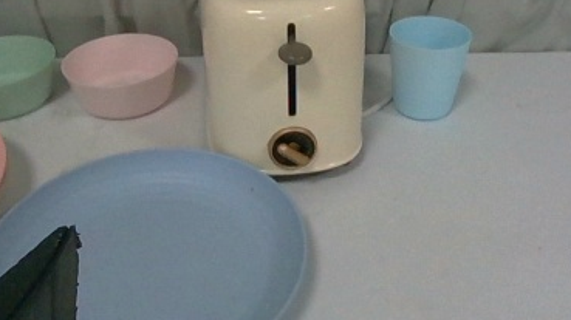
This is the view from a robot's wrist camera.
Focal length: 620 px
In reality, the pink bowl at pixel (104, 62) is 11.5 centimetres wide.
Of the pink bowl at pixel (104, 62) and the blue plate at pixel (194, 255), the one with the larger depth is the pink bowl.
